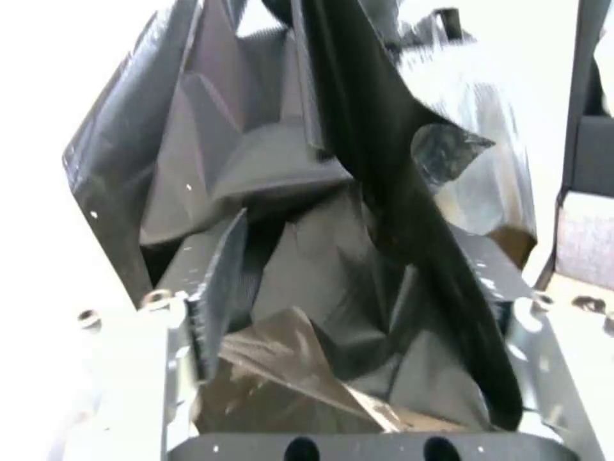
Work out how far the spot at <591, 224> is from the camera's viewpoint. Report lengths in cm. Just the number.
83.2

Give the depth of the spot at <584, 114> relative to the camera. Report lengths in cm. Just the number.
80.2

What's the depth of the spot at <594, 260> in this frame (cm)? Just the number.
84.9

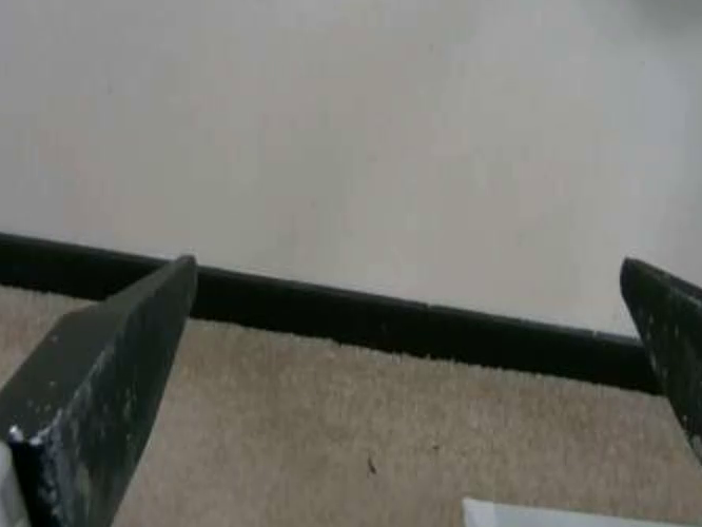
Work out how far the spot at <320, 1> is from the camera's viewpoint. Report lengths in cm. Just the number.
47.2

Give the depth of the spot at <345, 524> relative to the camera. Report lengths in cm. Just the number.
43.1

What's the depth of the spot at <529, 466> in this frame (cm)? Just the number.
49.4

